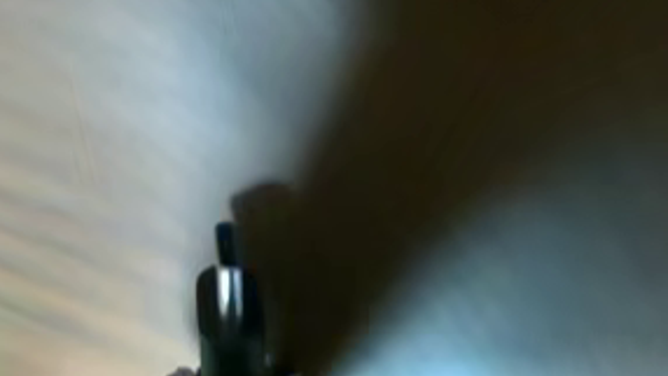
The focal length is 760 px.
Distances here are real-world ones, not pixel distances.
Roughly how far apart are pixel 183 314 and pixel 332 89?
0.143 feet

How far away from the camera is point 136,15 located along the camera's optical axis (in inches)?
2.48

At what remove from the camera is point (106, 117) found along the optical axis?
0.073 m

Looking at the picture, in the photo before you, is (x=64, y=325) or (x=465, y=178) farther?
(x=64, y=325)

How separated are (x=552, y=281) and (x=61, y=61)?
49 millimetres

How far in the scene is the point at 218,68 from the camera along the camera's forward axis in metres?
0.065

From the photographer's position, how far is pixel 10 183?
0.086m

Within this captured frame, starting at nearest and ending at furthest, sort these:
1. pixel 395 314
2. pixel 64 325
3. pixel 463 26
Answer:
1. pixel 463 26
2. pixel 395 314
3. pixel 64 325

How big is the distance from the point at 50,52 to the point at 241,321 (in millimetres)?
37

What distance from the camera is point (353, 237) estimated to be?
0.247 ft

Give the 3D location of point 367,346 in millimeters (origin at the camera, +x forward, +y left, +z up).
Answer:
(87, -3, -18)

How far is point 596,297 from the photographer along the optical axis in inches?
2.79

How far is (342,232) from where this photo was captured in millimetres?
75

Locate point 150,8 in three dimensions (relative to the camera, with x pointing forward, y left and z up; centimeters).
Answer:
(6.2, 1.5, 1.5)

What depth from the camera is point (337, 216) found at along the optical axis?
7.4cm

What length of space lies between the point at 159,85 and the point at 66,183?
2.2cm

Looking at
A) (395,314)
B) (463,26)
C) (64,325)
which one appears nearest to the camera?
(463,26)

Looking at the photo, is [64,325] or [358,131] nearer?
[358,131]

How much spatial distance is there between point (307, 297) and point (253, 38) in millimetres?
34

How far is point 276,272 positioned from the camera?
83 millimetres

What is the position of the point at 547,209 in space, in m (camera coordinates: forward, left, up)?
(0.066, -0.017, -0.002)

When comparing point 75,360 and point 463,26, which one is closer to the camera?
point 463,26
